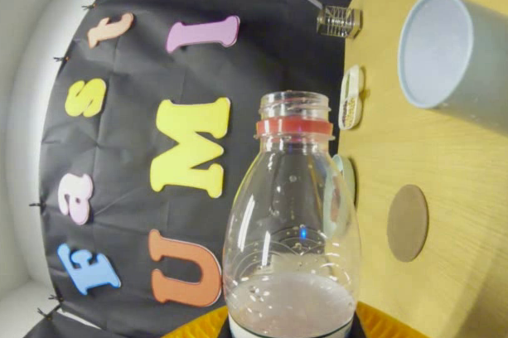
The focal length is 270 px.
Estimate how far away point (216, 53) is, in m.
0.81
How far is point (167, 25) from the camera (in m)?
0.81
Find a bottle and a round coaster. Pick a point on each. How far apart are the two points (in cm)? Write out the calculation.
Bottle: pixel (292, 239), depth: about 9.9 cm
Round coaster: pixel (406, 224), depth: about 37.1 cm
Difference in the image plane: about 17.5 cm
Depth difference = 37.1 - 9.9 = 27.2 cm
Total distance = sqrt(difference in the image plane^2 + depth difference^2) = sqrt(17.5^2 + 27.2^2) = 32.3 cm
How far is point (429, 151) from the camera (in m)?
0.32
